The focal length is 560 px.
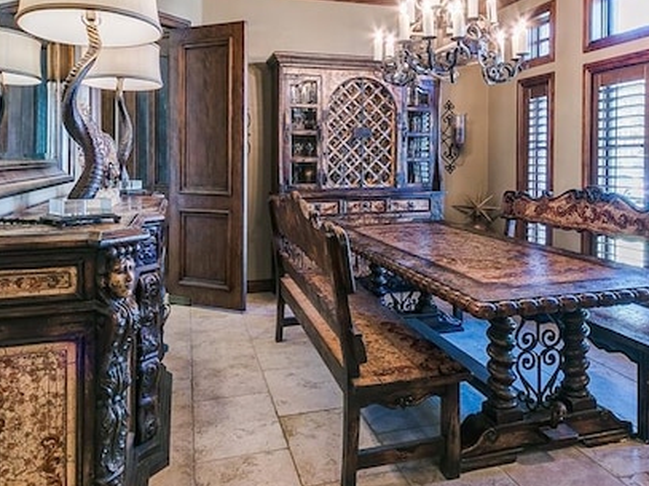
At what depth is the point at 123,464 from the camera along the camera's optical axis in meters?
1.93

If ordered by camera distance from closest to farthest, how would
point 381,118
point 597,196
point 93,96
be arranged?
point 597,196, point 93,96, point 381,118

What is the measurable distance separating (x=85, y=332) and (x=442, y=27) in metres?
2.35

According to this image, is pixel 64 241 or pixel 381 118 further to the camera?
pixel 381 118

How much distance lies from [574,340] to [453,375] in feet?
2.24

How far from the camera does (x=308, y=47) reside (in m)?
5.29

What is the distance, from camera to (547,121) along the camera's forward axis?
466cm

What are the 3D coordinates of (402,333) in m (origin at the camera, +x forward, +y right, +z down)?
(2.54, 0.36, 0.40)

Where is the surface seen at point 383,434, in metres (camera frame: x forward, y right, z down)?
(2.60, 0.28, 0.85)

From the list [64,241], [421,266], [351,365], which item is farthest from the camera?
[421,266]

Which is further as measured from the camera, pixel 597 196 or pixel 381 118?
pixel 381 118

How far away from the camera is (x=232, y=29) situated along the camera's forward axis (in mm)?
4487

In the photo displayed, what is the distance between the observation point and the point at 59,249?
1710mm

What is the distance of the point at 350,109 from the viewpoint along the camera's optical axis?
5.13 meters

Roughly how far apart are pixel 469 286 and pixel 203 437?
1398mm

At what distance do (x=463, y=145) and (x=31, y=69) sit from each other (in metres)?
4.22

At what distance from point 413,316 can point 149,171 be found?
2.73m

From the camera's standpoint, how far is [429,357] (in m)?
2.28

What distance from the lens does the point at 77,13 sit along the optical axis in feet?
7.09

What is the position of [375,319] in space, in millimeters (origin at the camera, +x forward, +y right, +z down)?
(2764, 256, 366)

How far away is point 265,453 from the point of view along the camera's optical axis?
98.7 inches

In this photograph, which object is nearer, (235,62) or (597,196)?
(597,196)

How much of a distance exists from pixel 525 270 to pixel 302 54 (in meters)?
3.23
